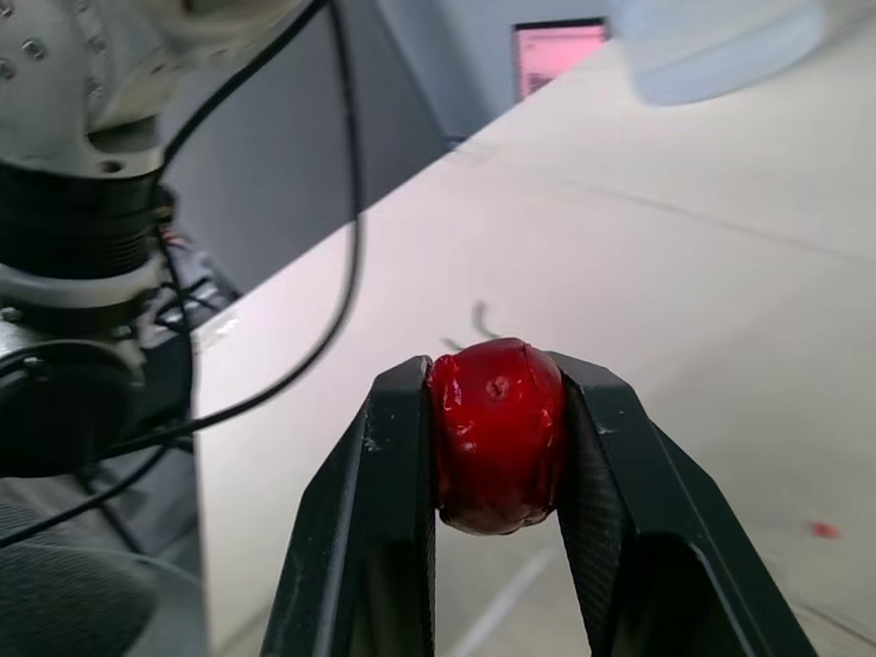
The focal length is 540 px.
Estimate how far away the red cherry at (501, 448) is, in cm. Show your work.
Real span ≈ 2.9 cm
Opposite edges: (494, 342), (507, 533)
Span in the image = sqrt((507 - 494)^2 + (533 - 342)^2) = 191 px
Distance from the camera = focal length * real span / span in the image = 540 * 2.9 / 191 = 8.2 cm
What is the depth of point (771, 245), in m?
0.292
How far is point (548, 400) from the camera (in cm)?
7.6
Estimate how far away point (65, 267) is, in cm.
19.5
